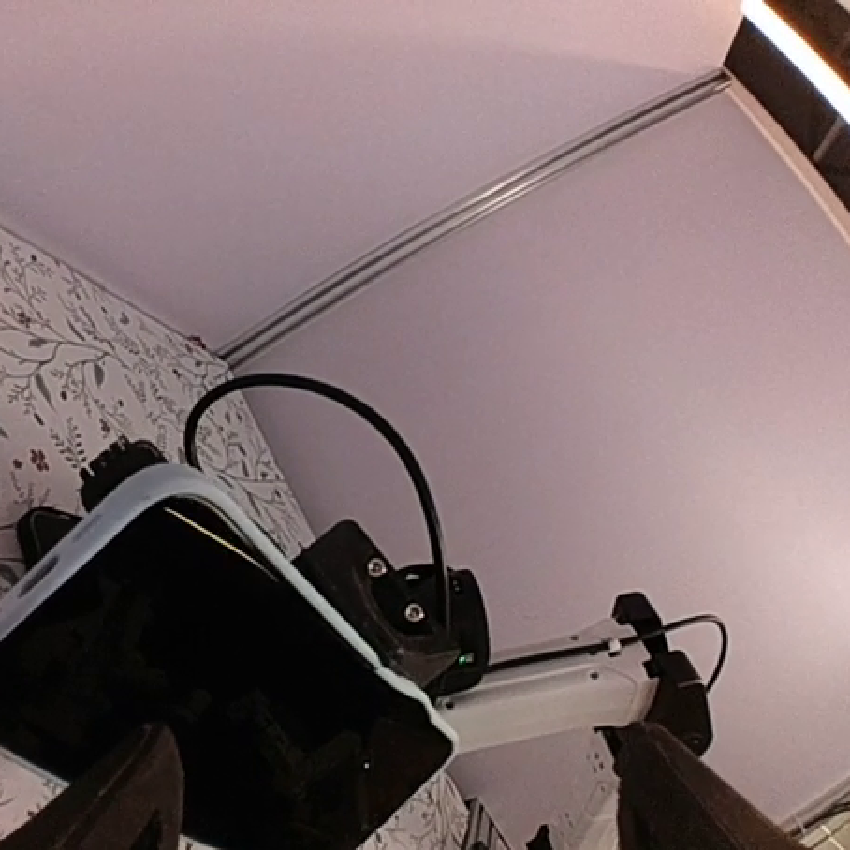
depth of the phone @ (184, 628) (cm):
12.2
